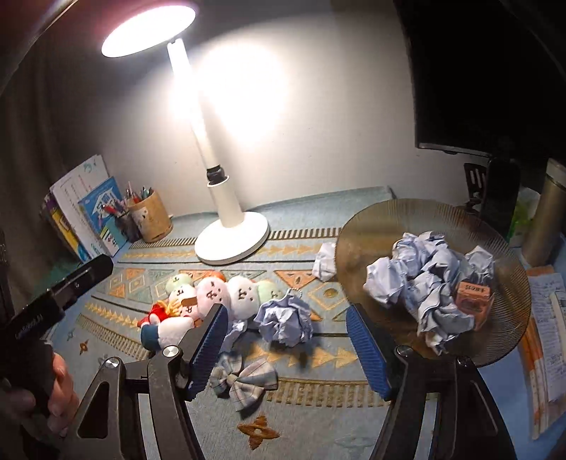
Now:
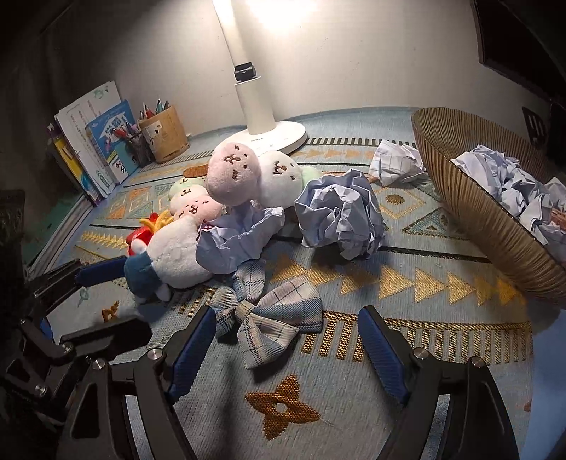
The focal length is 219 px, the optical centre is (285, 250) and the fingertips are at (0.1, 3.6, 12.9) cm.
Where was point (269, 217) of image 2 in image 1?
[235, 330]
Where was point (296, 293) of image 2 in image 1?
[260, 368]
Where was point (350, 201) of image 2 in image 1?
[284, 321]
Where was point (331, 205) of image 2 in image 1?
[275, 320]
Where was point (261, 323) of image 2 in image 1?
[242, 386]
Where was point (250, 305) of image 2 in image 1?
[235, 376]
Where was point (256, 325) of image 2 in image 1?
[239, 387]
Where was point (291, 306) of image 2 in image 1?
[258, 376]
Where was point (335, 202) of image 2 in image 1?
[277, 320]
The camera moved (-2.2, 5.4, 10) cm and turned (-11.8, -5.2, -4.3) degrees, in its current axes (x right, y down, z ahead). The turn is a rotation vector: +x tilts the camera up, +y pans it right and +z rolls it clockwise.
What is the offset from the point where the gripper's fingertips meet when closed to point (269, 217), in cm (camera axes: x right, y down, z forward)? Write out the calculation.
Match in image 1: (235, 330)
Lens distortion: too large to triangulate
Estimated depth ≈ 15.0 cm
Right of the camera = (x − centre x) × depth / focal length = (269 − 285) × 15.0 / 219 = -1.1 cm
Down from the camera = (y − centre y) × depth / focal length = (217 − 250) × 15.0 / 219 = -2.3 cm
From the fingertips = (right, down, depth) − fingertips = (-1.1, -2.3, 15.0) − (0.1, 3.6, 12.9) = (-1.2, -5.9, 2.1) cm
Is that point where the fingertips would close? no
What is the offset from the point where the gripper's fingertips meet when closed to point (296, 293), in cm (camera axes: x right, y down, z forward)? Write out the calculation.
Match in image 1: (260, 368)
Lens distortion: too large to triangulate
Estimated depth ≈ 14.0 cm
Right of the camera = (x − centre x) × depth / focal length = (296 − 285) × 14.0 / 219 = 0.7 cm
Down from the camera = (y − centre y) × depth / focal length = (293 − 250) × 14.0 / 219 = 2.7 cm
From the fingertips = (right, down, depth) − fingertips = (0.7, 2.7, 14.0) − (0.1, 3.6, 12.9) = (0.6, -0.9, 1.1) cm
Is that point where the fingertips would close? maybe
